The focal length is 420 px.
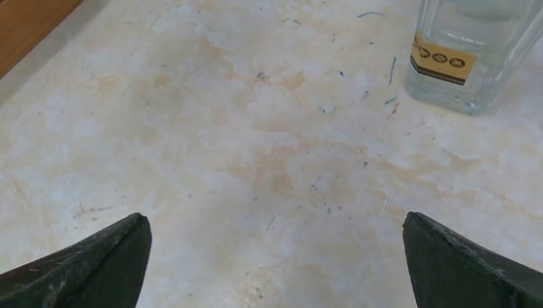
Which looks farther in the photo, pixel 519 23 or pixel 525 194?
pixel 525 194

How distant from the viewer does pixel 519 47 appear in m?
0.227

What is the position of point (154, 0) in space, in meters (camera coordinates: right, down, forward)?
(-0.106, -0.139, 0.390)

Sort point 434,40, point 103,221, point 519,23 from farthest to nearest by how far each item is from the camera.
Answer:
point 103,221 → point 434,40 → point 519,23

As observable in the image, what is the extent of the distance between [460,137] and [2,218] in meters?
0.361

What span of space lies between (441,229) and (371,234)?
17.1cm

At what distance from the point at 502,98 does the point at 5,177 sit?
39.9 centimetres

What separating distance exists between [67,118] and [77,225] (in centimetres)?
9.4

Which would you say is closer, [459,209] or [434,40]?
[434,40]

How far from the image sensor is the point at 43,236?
1.092 ft

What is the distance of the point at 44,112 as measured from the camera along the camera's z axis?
37.1 cm

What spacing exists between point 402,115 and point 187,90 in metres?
0.174

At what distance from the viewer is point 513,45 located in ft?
0.737

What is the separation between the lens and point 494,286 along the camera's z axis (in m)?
0.084

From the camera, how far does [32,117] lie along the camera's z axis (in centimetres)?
37.1

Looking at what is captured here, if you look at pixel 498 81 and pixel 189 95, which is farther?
pixel 189 95

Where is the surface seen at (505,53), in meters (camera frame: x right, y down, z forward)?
(0.131, -0.056, 0.231)

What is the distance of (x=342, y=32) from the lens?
0.345m

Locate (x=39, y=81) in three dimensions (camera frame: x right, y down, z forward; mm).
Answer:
(-206, -64, 383)

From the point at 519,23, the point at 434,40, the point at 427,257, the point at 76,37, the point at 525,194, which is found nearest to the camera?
the point at 427,257

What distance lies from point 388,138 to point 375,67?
60 mm

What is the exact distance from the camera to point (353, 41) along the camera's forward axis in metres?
0.341

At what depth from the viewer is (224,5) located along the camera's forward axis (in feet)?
1.230
